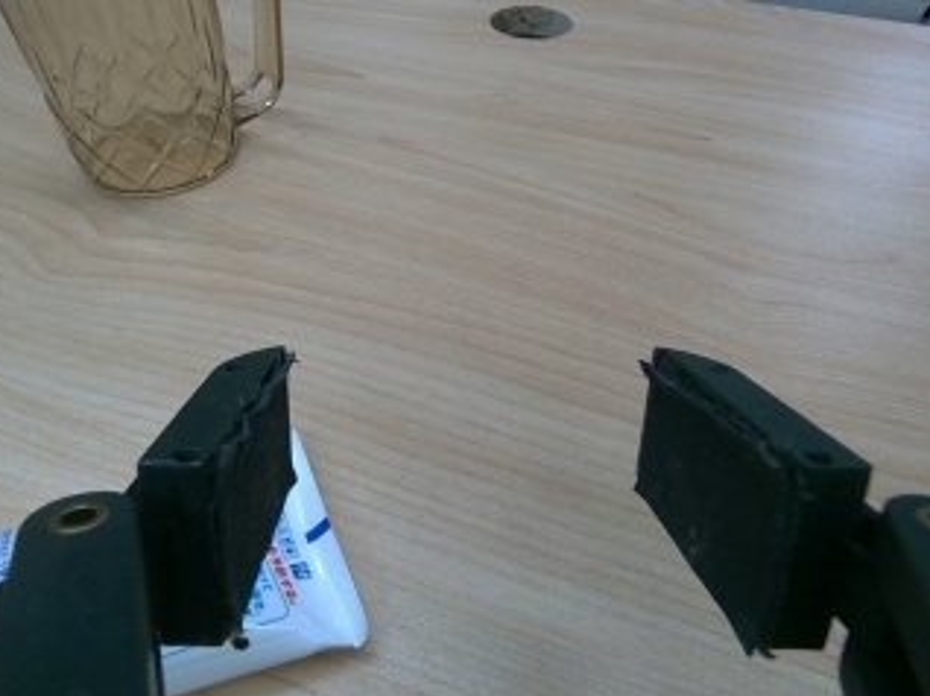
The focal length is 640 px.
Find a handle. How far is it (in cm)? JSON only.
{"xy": [255, 100], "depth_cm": 29.8}
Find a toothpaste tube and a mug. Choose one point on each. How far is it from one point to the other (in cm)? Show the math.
Toothpaste tube: at (302, 615), depth ≈ 14.3 cm
Mug: at (127, 59), depth ≈ 23.2 cm
Offset in the image plane ≈ 18.5 cm
Depth offset = 23.2 − 14.3 = 8.9 cm
Distance = √(offset in the image plane² + depth offset²) = √(18.5² + 8.9²) = 20.5 cm
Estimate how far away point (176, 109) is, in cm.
25.1
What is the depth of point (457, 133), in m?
0.298
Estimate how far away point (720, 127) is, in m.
0.301
